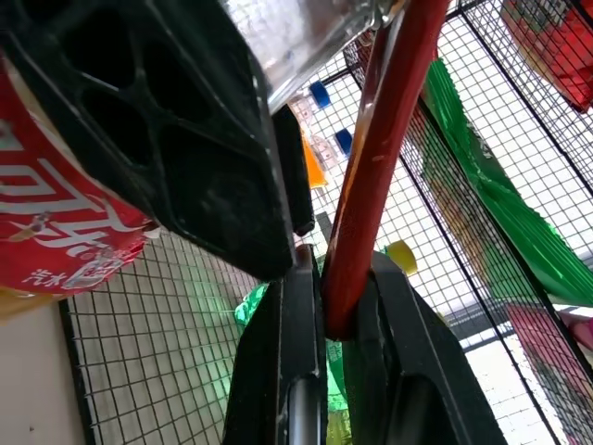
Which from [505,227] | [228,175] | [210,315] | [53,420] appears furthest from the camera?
[210,315]

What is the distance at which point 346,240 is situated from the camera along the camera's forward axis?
73mm

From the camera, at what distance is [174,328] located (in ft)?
0.741

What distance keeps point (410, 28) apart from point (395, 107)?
13 mm

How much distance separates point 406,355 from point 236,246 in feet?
0.113

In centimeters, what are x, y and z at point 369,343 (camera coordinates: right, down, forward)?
(1.4, 2.2, 6.6)

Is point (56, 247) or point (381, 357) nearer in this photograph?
point (381, 357)

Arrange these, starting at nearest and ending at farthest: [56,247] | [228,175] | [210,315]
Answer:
1. [228,175]
2. [56,247]
3. [210,315]

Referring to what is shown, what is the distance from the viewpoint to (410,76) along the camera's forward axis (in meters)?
0.064

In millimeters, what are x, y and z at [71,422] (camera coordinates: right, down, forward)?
(-88, 80, 146)

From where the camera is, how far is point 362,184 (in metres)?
0.069

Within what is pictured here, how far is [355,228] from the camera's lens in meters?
0.072

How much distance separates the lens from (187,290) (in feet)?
0.848

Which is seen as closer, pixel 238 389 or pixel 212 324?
pixel 238 389

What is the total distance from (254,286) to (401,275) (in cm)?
30.6

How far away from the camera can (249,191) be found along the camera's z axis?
0.061 meters

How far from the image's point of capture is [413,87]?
0.215 feet

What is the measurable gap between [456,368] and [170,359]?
7.29 inches

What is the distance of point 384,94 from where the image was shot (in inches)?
2.63

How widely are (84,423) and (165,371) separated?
0.054m

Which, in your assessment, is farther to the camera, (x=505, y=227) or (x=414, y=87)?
(x=505, y=227)

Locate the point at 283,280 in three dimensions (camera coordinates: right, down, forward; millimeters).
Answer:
(-2, 11, 73)

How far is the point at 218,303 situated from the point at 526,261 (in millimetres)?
213
